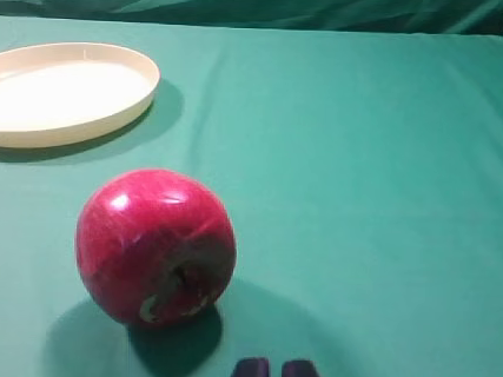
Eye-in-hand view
The apple has a width of 77mm.
From the lens, the pale-yellow plate is about 529mm away.
Straight-line distance, the apple at pixel (156, 262) to the pale-yellow plate at pixel (47, 91): 336mm.
